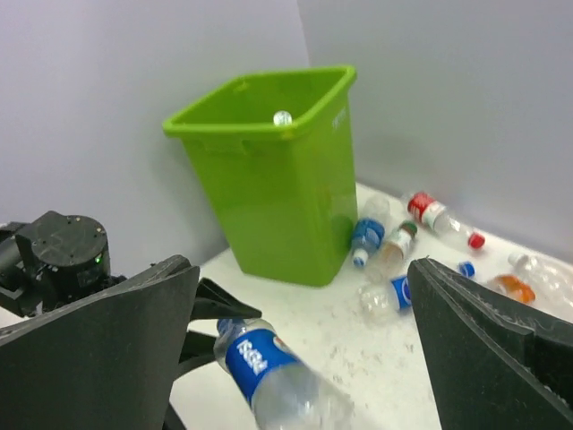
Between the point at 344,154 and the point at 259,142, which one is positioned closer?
the point at 259,142

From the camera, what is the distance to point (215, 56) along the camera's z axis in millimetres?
851

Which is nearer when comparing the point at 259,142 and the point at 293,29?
the point at 259,142

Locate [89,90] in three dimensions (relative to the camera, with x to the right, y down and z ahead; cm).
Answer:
(-35.9, -22.8, 72.4)

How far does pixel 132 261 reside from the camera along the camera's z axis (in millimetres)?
892

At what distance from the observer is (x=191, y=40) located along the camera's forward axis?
2.649 feet

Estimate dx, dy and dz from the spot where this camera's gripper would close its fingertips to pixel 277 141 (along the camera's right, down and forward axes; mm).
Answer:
(-19, -133, 460)

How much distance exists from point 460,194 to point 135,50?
0.735 metres

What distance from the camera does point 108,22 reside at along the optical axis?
0.706 meters

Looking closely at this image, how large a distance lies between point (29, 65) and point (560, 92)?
0.866 meters

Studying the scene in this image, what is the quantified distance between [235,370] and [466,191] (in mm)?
683

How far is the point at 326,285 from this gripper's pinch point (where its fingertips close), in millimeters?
686

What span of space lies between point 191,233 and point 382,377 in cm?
55.9

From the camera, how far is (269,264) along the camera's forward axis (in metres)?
0.840

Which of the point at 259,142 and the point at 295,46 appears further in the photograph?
the point at 295,46

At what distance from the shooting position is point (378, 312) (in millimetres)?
710

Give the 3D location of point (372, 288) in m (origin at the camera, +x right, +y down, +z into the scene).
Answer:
(0.161, 0.137, 0.721)

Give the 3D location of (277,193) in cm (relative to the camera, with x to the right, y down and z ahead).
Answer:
(-1.4, -3.7, 68.9)

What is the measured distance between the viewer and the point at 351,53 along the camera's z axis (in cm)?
89.6

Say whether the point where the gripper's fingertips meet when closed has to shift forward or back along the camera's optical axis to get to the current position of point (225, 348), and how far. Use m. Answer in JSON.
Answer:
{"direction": "forward", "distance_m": 0.237}

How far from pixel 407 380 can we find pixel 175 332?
577 millimetres

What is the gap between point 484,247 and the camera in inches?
31.47

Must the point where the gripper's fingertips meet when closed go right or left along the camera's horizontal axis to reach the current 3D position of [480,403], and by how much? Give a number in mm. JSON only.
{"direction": "right", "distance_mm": 39}

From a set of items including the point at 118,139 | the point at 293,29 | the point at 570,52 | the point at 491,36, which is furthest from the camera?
the point at 293,29

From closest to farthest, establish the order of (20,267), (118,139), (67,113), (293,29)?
(20,267), (67,113), (118,139), (293,29)

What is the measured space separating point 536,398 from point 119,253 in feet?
2.954

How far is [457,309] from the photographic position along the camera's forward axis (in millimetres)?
98
